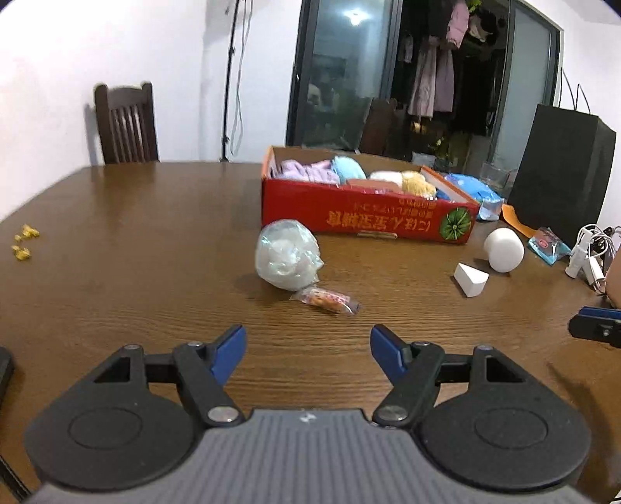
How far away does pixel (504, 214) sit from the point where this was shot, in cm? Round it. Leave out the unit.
57
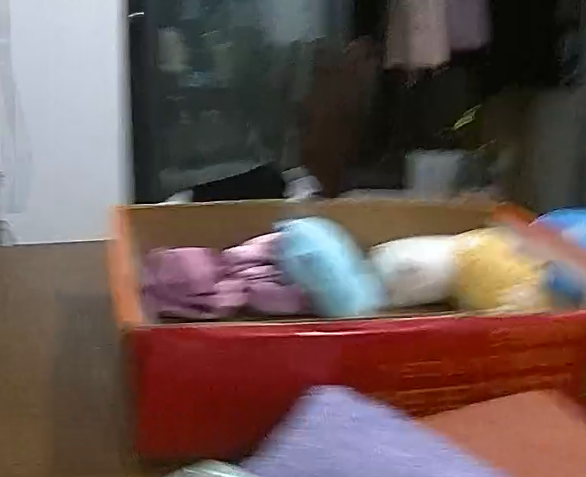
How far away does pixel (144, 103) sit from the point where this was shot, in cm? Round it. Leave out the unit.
184
